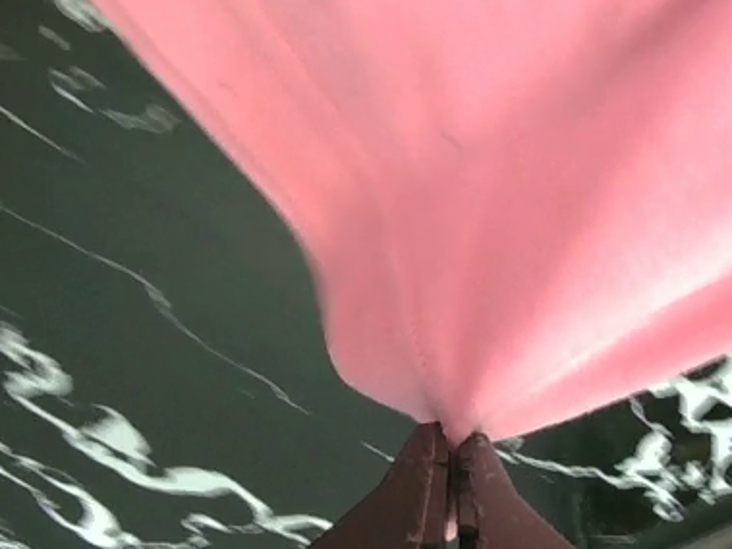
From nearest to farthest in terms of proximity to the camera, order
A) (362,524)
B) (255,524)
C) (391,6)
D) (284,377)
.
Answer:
(362,524)
(391,6)
(284,377)
(255,524)

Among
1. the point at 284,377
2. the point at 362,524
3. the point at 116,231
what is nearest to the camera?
the point at 362,524

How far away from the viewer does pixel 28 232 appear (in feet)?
0.653

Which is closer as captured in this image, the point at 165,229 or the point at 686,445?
the point at 165,229

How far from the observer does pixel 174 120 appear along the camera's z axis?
17.8cm

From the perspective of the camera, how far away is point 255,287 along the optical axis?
0.656ft

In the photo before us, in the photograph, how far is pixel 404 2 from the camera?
0.153m

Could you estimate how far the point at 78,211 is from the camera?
7.64 inches

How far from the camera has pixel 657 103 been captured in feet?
0.485

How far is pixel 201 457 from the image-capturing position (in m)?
0.238

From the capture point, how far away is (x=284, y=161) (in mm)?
177

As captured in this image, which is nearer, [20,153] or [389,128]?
[389,128]

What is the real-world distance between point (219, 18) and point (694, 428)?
0.165 m

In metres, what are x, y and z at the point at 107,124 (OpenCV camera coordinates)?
(-0.057, -0.033, 0.180)

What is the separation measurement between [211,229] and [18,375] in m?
0.082

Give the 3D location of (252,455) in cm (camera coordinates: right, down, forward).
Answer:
(-3.5, 5.6, 23.5)

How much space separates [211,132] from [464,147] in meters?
0.057

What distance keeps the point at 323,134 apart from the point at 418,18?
0.033 meters

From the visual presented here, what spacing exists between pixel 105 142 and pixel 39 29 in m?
0.025

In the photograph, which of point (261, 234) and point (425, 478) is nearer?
point (425, 478)

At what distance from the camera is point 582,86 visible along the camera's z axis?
0.503 ft

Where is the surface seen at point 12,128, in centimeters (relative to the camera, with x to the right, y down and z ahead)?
(-7.8, -3.2, 18.4)

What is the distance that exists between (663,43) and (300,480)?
16.6 cm
